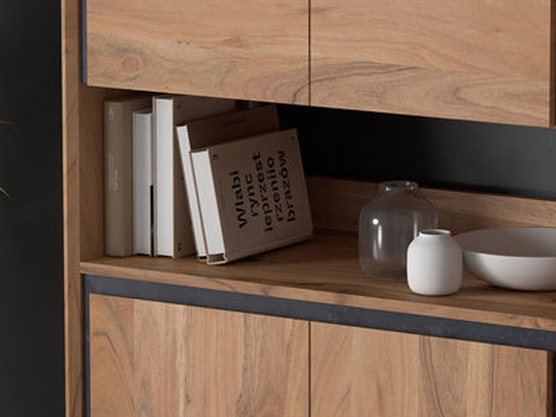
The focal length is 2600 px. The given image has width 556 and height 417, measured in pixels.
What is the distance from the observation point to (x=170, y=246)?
4.69m

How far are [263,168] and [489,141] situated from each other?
1.47ft

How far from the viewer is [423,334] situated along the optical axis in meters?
4.21

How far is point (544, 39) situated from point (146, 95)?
3.78 ft

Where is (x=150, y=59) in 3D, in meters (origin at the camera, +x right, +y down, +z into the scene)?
(-0.22, -0.26, 4.46)

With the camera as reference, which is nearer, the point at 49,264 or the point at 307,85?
the point at 307,85

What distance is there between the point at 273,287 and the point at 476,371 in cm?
43

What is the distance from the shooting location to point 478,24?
3964 mm

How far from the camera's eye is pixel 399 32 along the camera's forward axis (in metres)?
4.08

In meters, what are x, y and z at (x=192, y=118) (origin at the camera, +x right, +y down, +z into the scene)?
(-0.15, -0.16, 4.67)

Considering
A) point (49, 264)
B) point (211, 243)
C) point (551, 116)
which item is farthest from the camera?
point (49, 264)

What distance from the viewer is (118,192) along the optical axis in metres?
4.70

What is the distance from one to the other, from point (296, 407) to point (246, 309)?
0.63 feet

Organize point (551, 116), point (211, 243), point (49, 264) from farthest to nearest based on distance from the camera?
point (49, 264)
point (211, 243)
point (551, 116)

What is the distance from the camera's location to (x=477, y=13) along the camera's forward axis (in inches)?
156

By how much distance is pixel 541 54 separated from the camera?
389 centimetres

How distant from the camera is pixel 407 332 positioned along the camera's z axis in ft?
13.9

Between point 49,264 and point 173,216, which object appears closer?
point 173,216

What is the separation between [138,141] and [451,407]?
85 centimetres

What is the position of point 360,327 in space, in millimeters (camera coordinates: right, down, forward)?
(137, 197, 4295)

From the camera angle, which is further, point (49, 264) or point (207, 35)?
point (49, 264)

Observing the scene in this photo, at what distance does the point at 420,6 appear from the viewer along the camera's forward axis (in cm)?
404

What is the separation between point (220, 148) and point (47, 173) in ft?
3.82
